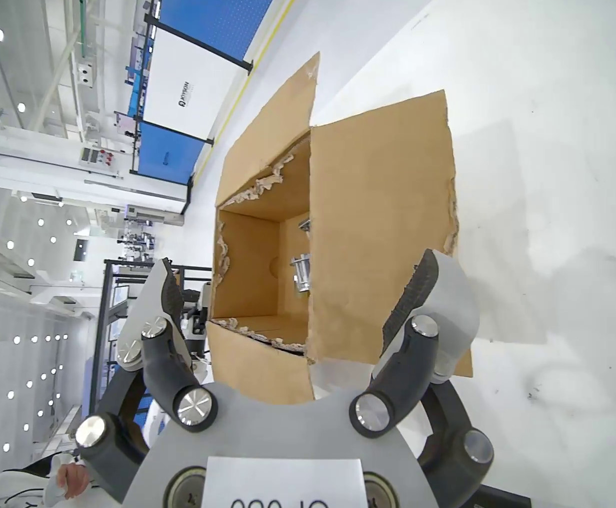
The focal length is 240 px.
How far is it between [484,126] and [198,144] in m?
4.479

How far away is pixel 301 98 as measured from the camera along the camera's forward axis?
0.265 metres

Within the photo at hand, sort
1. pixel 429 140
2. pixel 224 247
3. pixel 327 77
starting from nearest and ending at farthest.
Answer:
pixel 429 140, pixel 224 247, pixel 327 77

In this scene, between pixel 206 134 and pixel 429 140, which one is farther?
pixel 206 134

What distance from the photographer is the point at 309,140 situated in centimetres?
25.7

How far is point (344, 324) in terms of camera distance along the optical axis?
0.210 metres

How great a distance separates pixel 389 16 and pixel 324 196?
1613mm

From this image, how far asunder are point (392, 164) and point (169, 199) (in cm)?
514.5

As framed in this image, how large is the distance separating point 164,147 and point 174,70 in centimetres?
150.8

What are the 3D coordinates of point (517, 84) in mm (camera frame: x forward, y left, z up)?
(231, -219, 176)

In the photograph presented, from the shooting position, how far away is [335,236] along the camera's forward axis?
221 mm

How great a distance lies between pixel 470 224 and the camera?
0.265 meters

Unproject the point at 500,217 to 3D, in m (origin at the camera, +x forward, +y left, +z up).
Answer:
(0.243, -0.196, 0.037)

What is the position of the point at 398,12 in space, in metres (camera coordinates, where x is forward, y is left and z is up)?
(1.134, -0.477, 1.257)

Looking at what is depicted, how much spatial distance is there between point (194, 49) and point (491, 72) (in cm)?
335.8

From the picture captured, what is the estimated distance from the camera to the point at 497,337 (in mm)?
238

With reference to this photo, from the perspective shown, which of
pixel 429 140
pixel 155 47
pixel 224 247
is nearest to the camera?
pixel 429 140

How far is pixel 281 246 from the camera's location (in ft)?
1.786

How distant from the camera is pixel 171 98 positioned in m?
2.930

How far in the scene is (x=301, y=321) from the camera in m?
0.450

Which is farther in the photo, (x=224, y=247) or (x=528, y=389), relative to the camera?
(x=224, y=247)

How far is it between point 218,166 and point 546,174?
148.40 inches

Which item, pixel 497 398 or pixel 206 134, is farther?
pixel 206 134
